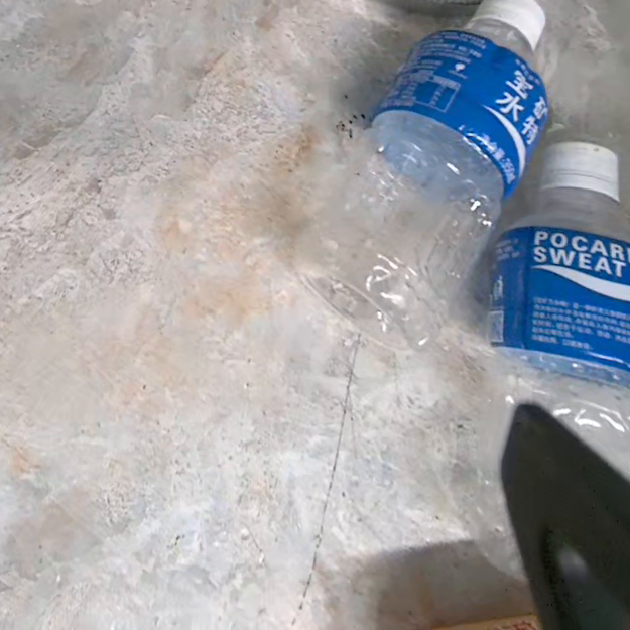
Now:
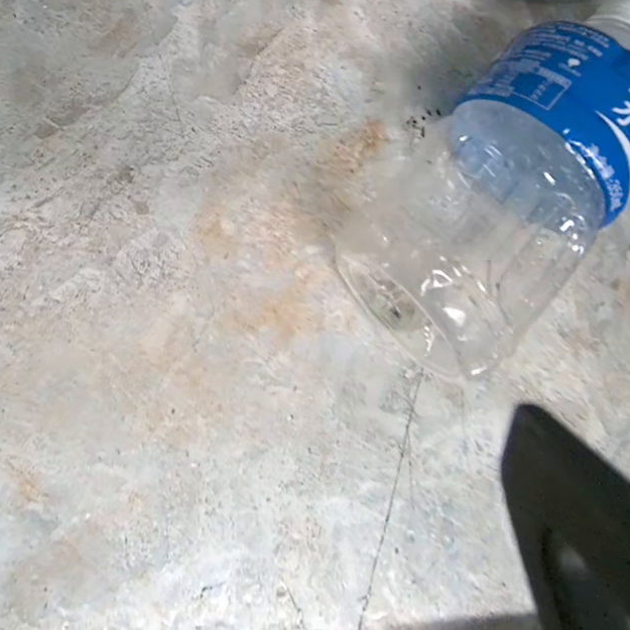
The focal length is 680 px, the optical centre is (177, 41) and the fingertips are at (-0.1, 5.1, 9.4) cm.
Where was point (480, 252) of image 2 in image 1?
[409, 241]
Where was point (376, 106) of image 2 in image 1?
[309, 114]
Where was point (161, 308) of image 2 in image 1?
[130, 299]
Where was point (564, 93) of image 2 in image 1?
[456, 95]
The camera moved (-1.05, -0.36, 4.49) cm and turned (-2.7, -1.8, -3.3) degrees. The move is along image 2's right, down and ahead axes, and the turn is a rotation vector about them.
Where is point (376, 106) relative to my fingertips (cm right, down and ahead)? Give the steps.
In image 1: (309, 114)
Lens distortion: small
With the camera's turn undone = (309, 114) rotated by (2.7, 1.8, 3.3) degrees = (327, 90)
Parallax in x = 327 - 376 = -49 px
Pixels from centre = 327 - 177 = 150 px
Depth = (focal length * move right - pixels from centre * move ahead) / parallax = (680 * (-1.05) - 150 * 4.49) / (-49) = (-714 - 673.5) / (-49) = -1387.5 / (-49) = 28.3 cm
Right of the camera ~ 8.3 cm
Down from the camera ~ 2.5 cm
From the fingertips = (right, down, depth) - fingertips = (8.3, 2.5, 28.3) - (-0.1, 5.1, 9.4) = (8.4, -2.6, 18.9) cm
Would the fingertips close on that exact spot? no
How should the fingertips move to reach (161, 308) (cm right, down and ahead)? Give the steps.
In image 1: (130, 299)
Lens distortion: small
With the camera's turn undone = (130, 299) rotated by (2.7, 1.8, 3.3) degrees = (138, 260)
Parallax in y = 260 - 308 = -48 px
Pixels from centre = 260 - 41 = 219 px
Depth = (focal length * move down - pixels from centre * move ahead) / parallax = (680 * (-0.36) - 219 * 4.49) / (-48) = (-244.8 - 983.31) / (-48) = -1228.11 / (-48) = 25.6 cm
Right of the camera ~ -0.6 cm
Down from the camera ~ 9.4 cm
From the fingertips = (right, down, depth) - fingertips = (-0.6, 9.4, 25.6) - (-0.1, 5.1, 9.4) = (-0.5, 4.3, 16.2) cm
Would the fingertips close on that exact spot? no
